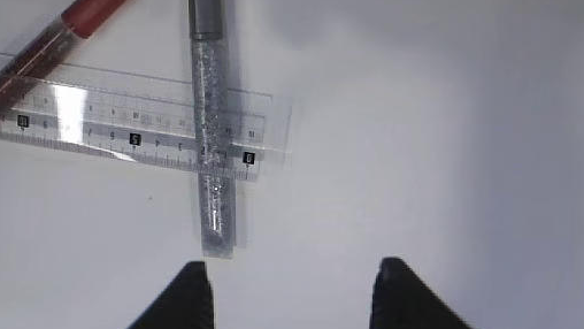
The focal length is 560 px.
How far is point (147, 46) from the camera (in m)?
0.246
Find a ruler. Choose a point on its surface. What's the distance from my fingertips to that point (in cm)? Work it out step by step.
Where the fingertips would meet: pixel (289, 276), depth ≈ 12.1 cm
Ruler: pixel (86, 111), depth ≈ 24.1 cm
Forward = object depth − fingertip depth = 24.1 − 12.1 = 12.0 cm
Right of the fingertips ≈ -8.7 cm
Down from the fingertips ≈ -4.5 cm
Straight-line distance = √(forward² + right² + down²) = √(12.0² + (-8.7)² + (-4.5)²) = 15.5 cm
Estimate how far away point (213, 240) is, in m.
0.253
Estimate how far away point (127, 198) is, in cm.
26.5
